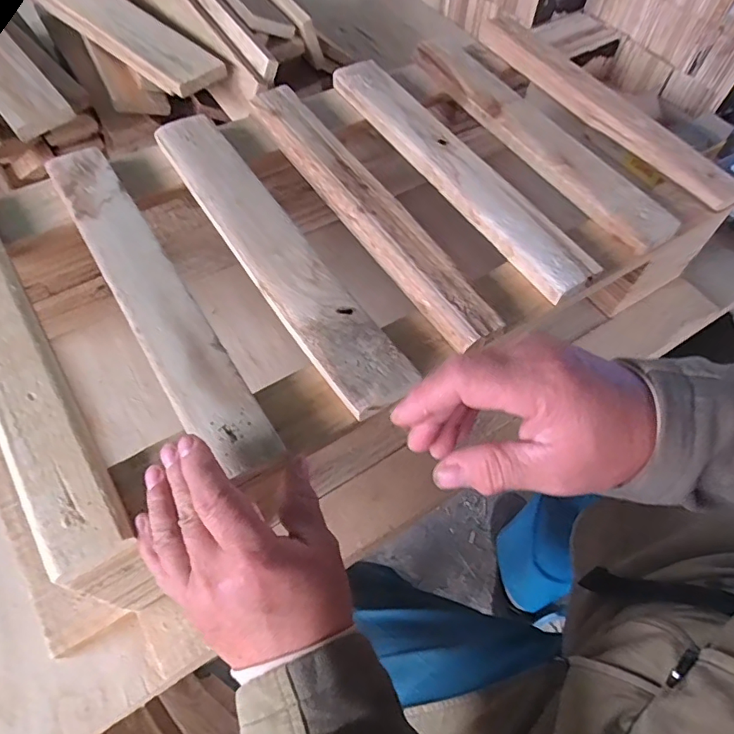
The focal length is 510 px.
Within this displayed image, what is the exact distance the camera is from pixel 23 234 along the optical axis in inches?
17.81

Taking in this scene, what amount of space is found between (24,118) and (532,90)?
0.557 metres

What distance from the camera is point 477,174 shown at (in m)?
0.491

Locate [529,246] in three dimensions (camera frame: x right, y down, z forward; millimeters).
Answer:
(141, -102, 443)

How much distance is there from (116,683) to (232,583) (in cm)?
20.2

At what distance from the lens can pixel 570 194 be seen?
1.634ft

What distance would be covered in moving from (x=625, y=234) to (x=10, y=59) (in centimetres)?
67.3

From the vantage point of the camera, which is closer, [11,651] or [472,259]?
[11,651]

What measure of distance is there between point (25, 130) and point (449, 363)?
0.538m

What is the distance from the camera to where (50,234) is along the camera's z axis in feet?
1.486

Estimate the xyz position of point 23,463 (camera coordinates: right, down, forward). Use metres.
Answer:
(-0.215, 0.062, 0.320)

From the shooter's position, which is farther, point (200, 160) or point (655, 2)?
point (655, 2)

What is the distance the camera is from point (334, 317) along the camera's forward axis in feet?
1.276

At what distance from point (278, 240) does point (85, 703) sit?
0.383 m

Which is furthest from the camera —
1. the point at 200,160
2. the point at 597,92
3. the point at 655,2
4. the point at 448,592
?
the point at 448,592

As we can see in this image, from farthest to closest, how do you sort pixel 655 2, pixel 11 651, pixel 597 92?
pixel 655 2, pixel 597 92, pixel 11 651

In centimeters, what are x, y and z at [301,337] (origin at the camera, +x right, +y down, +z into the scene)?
(-4.8, -2.0, 38.3)

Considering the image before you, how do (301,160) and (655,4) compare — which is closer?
(301,160)

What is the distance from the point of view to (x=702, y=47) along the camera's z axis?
2.311 feet

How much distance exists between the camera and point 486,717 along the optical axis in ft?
1.268

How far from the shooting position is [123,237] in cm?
42.4

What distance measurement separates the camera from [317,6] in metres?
0.949

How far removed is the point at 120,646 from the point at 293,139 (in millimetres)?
467
